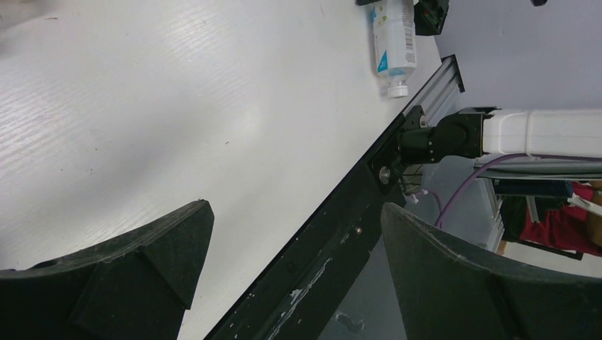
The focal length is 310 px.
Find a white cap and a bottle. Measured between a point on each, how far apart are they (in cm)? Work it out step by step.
White cap: at (397, 91), depth ≈ 51.8 cm
Bottle: at (394, 28), depth ≈ 47.2 cm
Offset across the image ≈ 8.8 cm
Depth offset = 51.8 - 47.2 = 4.6 cm
Total distance = √(offset across the image² + depth offset²) = √(8.8² + 4.6²) = 9.9 cm
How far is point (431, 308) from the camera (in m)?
0.089
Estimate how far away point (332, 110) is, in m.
0.438
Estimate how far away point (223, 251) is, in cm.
32.8
